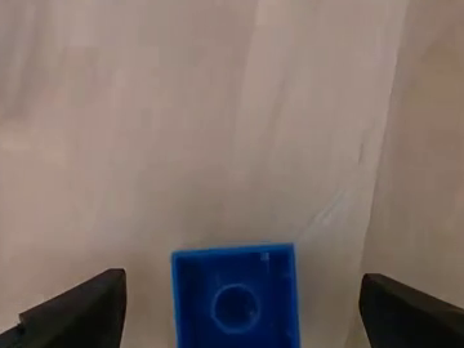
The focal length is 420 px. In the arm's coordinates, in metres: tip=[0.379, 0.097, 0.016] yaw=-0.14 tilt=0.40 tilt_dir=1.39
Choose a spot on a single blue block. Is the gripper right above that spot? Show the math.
Single blue block: at (235, 308)
Where the gripper would land: (250, 293)
Gap right in the image ≈ -0.004 m
Gap up in the image ≈ -0.004 m
Image right, in the arm's axes = (cos(yaw), sin(yaw)) = (cos(-0.14), sin(-0.14)) = (0.990, -0.140)
Image up, in the arm's axes = (-sin(yaw), cos(yaw)) = (0.140, 0.990)
Move = gap right × image right + gap up × image up = -0.004 × (0.990, -0.140) + (-0.004) × (0.140, 0.990) = (-0.005, -0.003) m
New position = tip + move = (0.379, 0.097) + (-0.005, -0.003) = (0.374, 0.094) m
Distance to move = √((-0.005)² + (-0.003)²) = 0.006 m
Lined up (within 0.02 m)? 0.006 < 0.02, so yes
